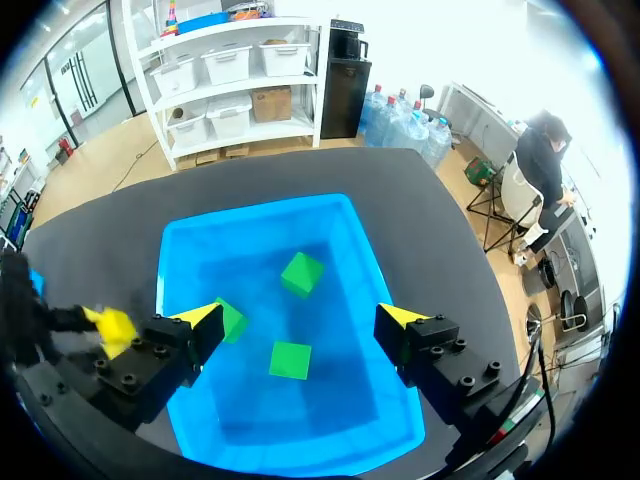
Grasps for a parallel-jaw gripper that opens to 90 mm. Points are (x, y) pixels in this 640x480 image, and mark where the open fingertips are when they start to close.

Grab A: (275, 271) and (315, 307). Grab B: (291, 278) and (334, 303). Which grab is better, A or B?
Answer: A

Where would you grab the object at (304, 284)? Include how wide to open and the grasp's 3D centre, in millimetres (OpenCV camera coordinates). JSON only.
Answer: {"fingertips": [[279, 272], [320, 298]], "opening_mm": 48, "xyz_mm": [-8, 50, 202]}

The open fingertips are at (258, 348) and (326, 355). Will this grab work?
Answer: Yes

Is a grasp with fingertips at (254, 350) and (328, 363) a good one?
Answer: Yes

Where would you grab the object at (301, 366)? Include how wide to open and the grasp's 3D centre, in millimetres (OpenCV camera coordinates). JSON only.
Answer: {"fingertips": [[262, 354], [320, 363]], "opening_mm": 52, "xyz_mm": [-14, 113, 165]}

